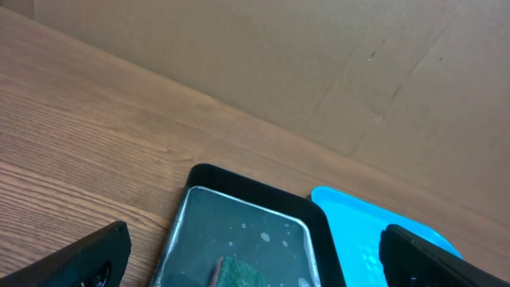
The gripper tips — how far from the sponge?
=> The gap between the jaw tips and the sponge is about 16 cm.
